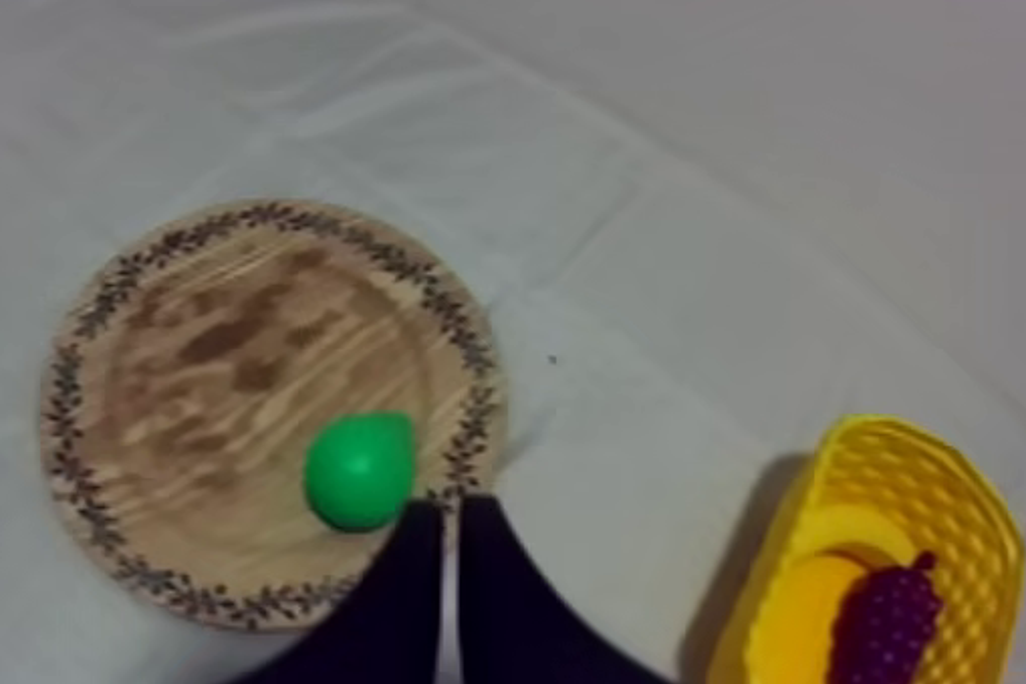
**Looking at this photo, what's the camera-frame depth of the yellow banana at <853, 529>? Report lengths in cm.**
45.5

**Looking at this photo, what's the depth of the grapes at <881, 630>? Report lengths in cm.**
42.2

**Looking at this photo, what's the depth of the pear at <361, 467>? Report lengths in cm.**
41.1

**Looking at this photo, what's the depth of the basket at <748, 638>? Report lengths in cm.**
35.7

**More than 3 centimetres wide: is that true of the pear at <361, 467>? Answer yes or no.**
yes

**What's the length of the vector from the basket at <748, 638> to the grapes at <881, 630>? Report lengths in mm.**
138

